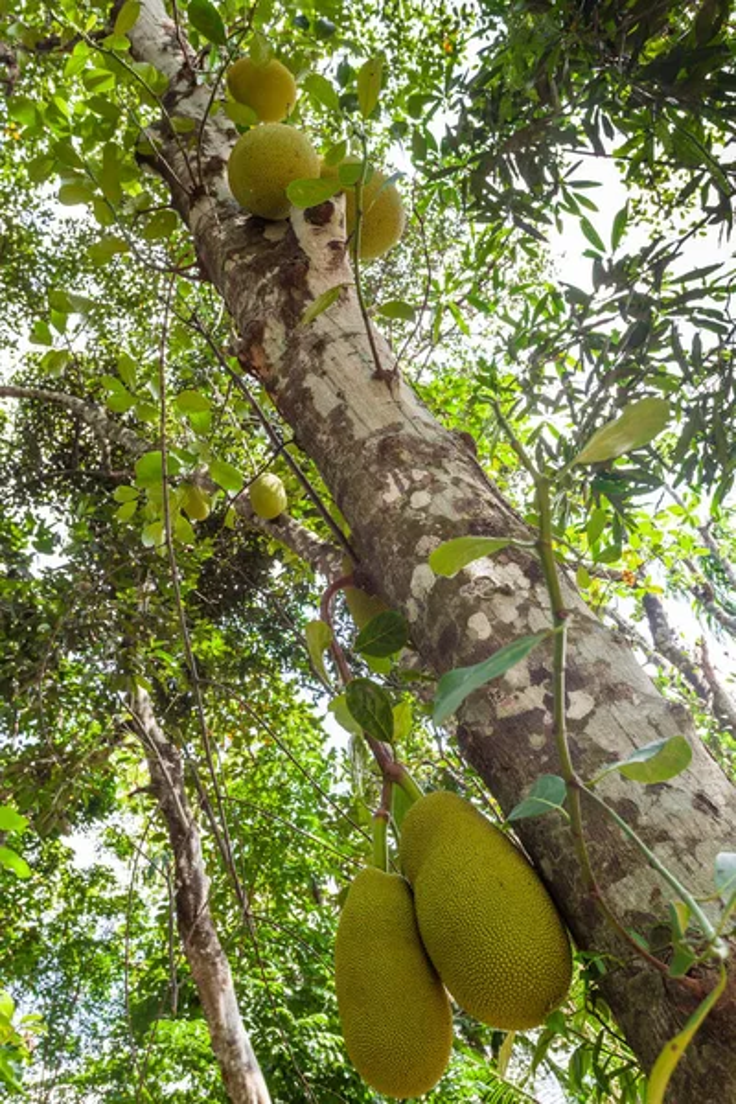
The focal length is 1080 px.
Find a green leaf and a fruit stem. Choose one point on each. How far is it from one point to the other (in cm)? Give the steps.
Green leaf: pixel (481, 674), depth ~ 115.2 cm
Fruit stem: pixel (381, 828), depth ~ 172.8 cm
Difference across the image ~ 32.7 cm
Depth difference = 172.8 - 115.2 = 57.6 cm
Straight-line distance = sqrt(difference across the image**2 + depth difference**2) = sqrt(32.7**2 + 57.6**2) = 66.2 cm
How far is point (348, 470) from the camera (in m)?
1.820
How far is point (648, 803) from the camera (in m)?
1.298
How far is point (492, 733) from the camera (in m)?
1.464
